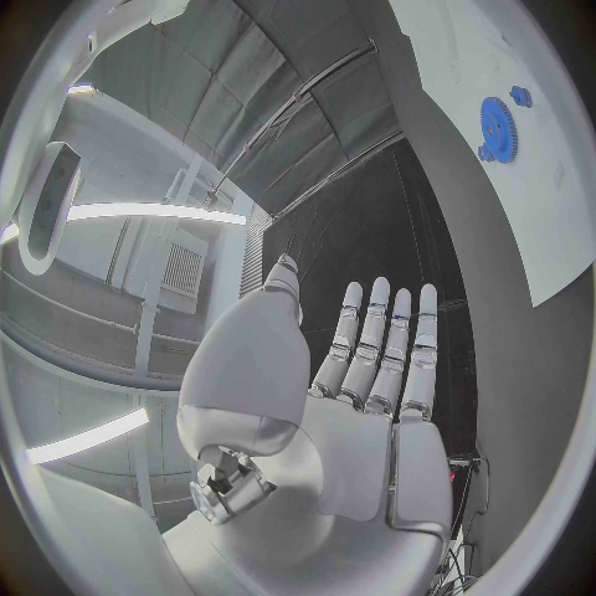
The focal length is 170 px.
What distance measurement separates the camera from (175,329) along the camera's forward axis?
5.371 feet

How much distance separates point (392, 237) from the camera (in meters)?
0.72

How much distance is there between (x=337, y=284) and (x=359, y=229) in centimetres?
27.0

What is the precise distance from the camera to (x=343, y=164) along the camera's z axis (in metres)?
1.03

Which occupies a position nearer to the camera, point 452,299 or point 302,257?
point 452,299

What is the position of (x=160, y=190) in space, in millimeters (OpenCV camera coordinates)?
(-1929, -1190, 1685)

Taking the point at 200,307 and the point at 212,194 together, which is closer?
the point at 212,194

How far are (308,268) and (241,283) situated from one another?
0.78m

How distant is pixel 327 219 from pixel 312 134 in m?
0.48

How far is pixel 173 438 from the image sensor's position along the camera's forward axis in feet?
4.81

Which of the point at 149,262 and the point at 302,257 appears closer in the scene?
the point at 302,257

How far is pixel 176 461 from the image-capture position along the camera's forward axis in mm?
1413

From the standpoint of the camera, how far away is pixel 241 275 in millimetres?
1537

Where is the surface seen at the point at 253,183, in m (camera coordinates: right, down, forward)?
(-0.374, -0.736, 1.204)

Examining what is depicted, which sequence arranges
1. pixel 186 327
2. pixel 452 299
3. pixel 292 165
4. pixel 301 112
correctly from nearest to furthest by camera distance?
pixel 452 299 < pixel 301 112 < pixel 292 165 < pixel 186 327

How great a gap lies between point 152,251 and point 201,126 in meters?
1.33

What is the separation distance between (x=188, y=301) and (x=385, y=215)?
205.7 cm

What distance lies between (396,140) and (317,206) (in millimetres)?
625

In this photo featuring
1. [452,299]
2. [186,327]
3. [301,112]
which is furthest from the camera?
[186,327]

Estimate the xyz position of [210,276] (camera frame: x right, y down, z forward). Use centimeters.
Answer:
(-119.1, -23.6, 204.0)

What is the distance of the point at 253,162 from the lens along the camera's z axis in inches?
42.19

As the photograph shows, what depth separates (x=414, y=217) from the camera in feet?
2.19

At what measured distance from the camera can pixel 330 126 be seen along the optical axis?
0.85 meters
